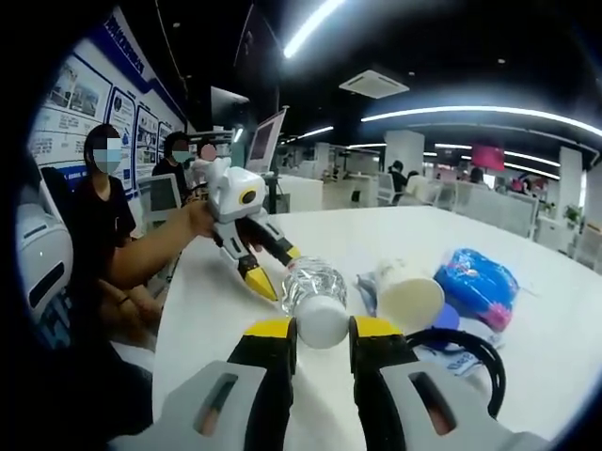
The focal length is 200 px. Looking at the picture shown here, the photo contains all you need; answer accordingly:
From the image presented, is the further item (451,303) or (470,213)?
(470,213)

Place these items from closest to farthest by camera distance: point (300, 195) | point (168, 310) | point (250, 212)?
point (168, 310) < point (250, 212) < point (300, 195)

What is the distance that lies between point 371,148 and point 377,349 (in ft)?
18.376

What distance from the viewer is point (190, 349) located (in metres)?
0.150

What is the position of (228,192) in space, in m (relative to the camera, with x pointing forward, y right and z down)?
(0.246, -0.122, -0.049)

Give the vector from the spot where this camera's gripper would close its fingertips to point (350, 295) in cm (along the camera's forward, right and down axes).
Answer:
(14.4, 3.4, 4.1)

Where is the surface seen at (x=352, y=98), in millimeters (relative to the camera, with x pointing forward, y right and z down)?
(3626, 721, -2818)

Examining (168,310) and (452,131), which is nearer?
(168,310)

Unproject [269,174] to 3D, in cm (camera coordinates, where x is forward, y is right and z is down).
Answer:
(65.3, -16.9, -18.5)

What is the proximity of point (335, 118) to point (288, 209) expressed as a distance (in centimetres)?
394.9

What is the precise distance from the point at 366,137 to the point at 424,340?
18.472 feet

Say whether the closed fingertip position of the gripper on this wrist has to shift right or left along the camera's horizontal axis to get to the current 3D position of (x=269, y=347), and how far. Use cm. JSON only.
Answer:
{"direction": "left", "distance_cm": 3.2}

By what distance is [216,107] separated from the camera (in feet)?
3.827

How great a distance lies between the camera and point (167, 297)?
0.219 meters

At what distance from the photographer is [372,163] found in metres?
5.094

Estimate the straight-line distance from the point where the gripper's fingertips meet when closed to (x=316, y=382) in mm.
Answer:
83

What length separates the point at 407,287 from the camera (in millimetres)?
164

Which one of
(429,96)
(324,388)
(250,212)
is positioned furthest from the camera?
(429,96)

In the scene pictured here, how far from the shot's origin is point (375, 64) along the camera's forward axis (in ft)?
6.938

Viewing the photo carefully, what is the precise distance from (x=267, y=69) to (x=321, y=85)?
3352mm

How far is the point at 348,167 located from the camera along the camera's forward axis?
5176 mm

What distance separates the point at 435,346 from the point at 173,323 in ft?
0.986

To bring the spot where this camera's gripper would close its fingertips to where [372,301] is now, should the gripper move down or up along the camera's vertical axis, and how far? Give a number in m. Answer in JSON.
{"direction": "down", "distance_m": 0.039}

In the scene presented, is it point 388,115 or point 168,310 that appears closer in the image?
point 168,310

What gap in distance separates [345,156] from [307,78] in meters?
2.516

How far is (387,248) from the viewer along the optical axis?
0.438m

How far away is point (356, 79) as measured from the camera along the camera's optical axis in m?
2.517
